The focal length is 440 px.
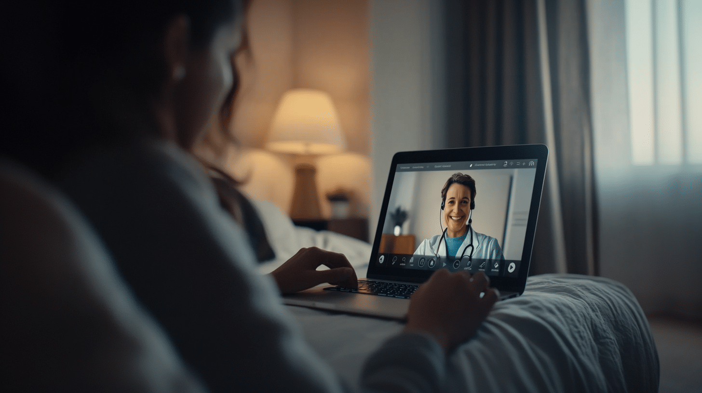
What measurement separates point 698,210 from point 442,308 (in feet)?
7.43

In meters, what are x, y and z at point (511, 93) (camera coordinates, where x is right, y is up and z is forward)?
(0.94, 0.60, 2.58)

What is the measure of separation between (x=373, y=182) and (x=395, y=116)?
477 mm

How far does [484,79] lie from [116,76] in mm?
2681

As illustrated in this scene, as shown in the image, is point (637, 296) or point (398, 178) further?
point (637, 296)

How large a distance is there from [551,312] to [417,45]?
2618 millimetres

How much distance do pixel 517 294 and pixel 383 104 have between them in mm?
2467

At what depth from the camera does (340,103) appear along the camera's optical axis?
3.35 meters

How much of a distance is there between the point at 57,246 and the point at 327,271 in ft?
1.79

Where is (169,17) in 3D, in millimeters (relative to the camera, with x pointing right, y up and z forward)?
(-132, 130, 321)

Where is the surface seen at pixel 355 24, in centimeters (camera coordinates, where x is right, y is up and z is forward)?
(3, 127, 326)

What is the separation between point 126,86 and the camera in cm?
31

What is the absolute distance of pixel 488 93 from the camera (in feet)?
8.70

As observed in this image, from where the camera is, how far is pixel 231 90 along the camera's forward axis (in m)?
0.68

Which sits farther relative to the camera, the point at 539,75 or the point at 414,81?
the point at 414,81

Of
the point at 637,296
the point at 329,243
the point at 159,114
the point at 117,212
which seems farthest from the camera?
the point at 637,296

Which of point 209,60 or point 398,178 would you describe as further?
point 398,178

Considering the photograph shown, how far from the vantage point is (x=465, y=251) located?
0.83m

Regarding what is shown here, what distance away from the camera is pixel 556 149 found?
2.49 metres

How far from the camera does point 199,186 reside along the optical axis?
300 mm

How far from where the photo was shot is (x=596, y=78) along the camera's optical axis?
233 cm

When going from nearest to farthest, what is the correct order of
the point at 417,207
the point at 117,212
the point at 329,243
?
the point at 117,212 < the point at 417,207 < the point at 329,243

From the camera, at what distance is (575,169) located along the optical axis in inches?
95.0
